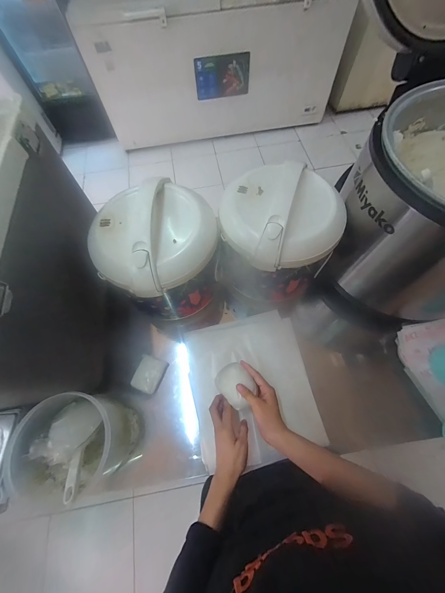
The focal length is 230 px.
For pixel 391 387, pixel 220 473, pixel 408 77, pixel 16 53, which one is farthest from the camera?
pixel 16 53

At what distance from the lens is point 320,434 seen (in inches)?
18.66

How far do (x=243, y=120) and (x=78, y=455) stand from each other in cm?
245.9

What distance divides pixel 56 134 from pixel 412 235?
9.116ft

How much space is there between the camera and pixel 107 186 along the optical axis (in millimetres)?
2023

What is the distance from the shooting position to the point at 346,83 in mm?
1973

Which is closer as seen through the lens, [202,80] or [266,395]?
[266,395]

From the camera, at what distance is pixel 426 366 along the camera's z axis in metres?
0.52

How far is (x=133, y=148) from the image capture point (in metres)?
2.17

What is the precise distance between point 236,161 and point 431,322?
6.605 ft

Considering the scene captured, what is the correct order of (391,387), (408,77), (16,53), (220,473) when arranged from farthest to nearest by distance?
(16,53) > (391,387) > (408,77) > (220,473)

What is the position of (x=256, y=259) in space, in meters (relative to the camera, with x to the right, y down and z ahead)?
(0.062, -0.067, 0.420)

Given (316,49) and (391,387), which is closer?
(391,387)

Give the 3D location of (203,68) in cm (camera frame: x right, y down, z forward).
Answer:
(-13.9, -165.6, 167.2)

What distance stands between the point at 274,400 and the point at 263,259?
25.8cm

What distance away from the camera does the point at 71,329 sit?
488 millimetres

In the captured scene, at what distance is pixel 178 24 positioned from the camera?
1463mm

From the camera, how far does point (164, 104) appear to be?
1.88 metres

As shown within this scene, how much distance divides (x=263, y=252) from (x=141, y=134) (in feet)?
7.55

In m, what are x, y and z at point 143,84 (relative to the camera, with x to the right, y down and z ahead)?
(-0.603, -1.615, 1.755)

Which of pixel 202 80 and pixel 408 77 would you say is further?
pixel 202 80

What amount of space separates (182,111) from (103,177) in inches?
34.64

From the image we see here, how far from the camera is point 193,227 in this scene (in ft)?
1.41
